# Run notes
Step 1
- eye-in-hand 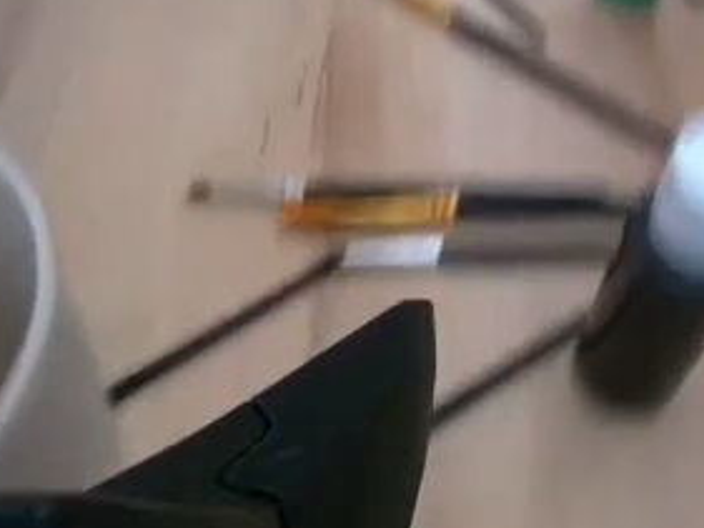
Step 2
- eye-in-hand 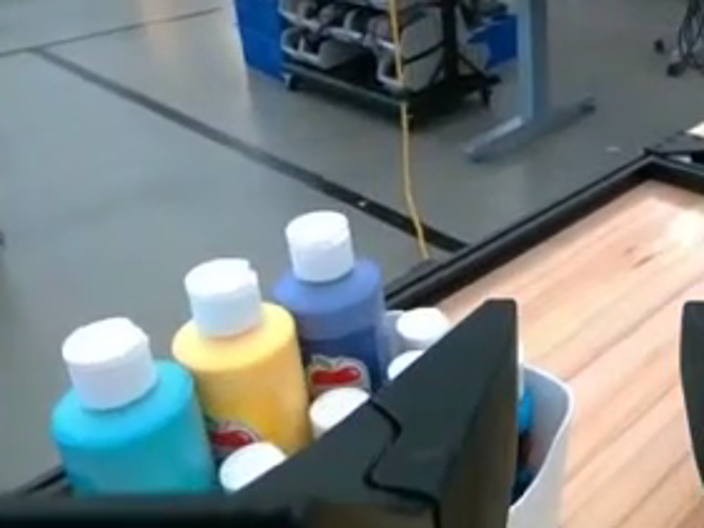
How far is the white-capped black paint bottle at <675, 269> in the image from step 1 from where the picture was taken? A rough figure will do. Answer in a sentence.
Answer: Measured from the camera, the white-capped black paint bottle at <675, 269> in the image from step 1 is 7 inches away.
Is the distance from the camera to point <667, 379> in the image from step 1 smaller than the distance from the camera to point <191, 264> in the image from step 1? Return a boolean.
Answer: True
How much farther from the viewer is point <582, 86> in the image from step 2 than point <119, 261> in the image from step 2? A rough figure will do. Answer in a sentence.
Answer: How much farther point <582, 86> in the image from step 2 is than point <119, 261> in the image from step 2 from the camera: 34 inches.
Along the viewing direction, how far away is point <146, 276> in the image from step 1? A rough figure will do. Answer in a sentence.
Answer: Relative to the camera, point <146, 276> in the image from step 1 sits at a depth of 11 inches.
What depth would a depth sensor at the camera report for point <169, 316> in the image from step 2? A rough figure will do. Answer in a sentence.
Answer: The distance between the lens and point <169, 316> in the image from step 2 is 88 inches.
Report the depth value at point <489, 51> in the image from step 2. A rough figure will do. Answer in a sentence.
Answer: Seen from the camera, point <489, 51> in the image from step 2 lies at a depth of 136 inches.
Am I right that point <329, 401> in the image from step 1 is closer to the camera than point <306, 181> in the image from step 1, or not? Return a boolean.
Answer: True
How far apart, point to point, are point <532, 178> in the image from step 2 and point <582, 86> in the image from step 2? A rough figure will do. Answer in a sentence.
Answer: Point <532, 178> in the image from step 2 and point <582, 86> in the image from step 2 are 37 inches apart.
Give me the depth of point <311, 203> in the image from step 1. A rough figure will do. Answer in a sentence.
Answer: The distance from the camera to point <311, 203> in the image from step 1 is 11 inches.
